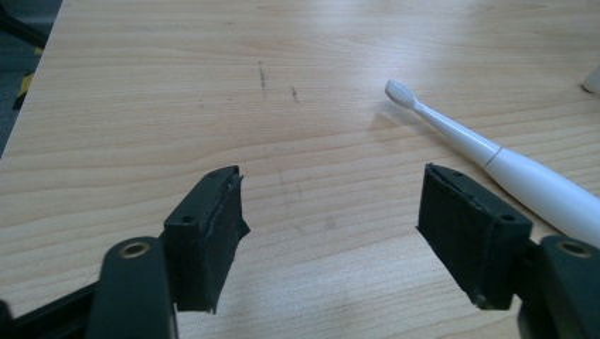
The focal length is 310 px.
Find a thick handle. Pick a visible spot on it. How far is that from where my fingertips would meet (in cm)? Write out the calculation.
Where the fingertips would meet: at (326, 190), depth ~ 11.4 cm
Thick handle: at (565, 205), depth ~ 16.6 cm
Ahead = object depth - fingertip depth = 16.6 - 11.4 = 5.2 cm
Right of the fingertips ~ 13.5 cm
Down from the fingertips ~ 1.2 cm
Straight-line distance = sqrt(ahead**2 + right**2 + down**2) = sqrt(5.2**2 + 13.5**2 + 1.2**2) = 14.5 cm
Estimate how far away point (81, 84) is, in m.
0.201
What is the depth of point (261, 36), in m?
0.252
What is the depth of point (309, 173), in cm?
17.9
